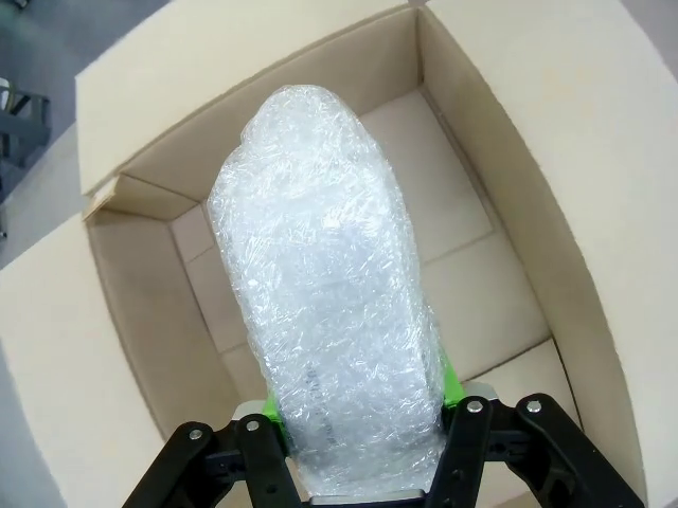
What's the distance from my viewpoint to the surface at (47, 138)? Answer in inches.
about 60.0 inches
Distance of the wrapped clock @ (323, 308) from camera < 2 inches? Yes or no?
no
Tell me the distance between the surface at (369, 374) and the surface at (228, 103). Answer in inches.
about 7.0 inches
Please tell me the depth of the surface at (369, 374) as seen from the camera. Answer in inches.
about 4.0 inches
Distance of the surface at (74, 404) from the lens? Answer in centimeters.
about 20.8 centimeters
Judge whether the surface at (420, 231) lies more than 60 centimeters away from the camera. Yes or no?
no
